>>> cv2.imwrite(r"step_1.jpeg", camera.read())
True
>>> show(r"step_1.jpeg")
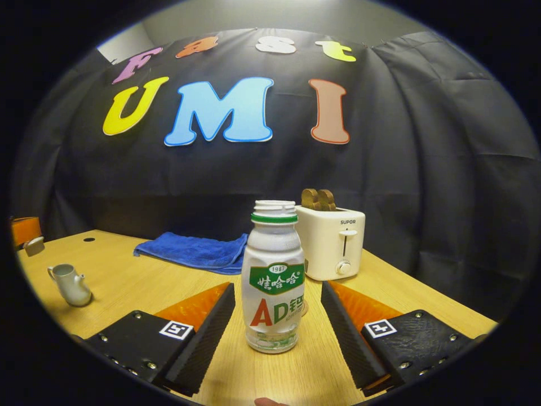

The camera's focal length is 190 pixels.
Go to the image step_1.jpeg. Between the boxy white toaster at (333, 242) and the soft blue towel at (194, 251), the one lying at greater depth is the soft blue towel.
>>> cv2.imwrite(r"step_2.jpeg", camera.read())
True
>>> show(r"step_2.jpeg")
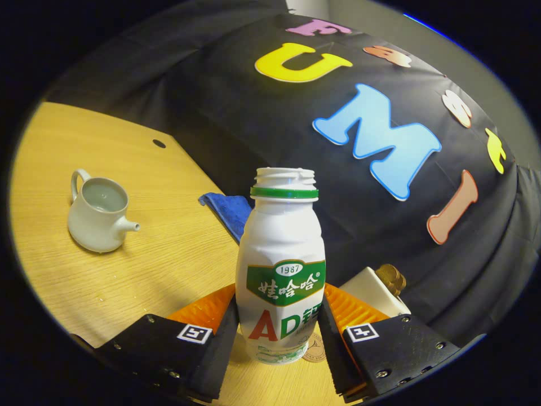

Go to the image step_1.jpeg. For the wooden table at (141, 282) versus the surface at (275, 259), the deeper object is the wooden table at (141, 282).
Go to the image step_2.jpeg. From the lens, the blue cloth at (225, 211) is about 0.452 metres away.
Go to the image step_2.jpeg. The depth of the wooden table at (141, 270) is 0.182 metres.
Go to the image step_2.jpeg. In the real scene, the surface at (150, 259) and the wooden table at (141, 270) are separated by 0.031 metres, point to point.
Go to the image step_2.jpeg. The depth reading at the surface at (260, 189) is 0.093 metres.
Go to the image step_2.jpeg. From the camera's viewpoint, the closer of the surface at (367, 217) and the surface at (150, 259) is the surface at (150, 259).
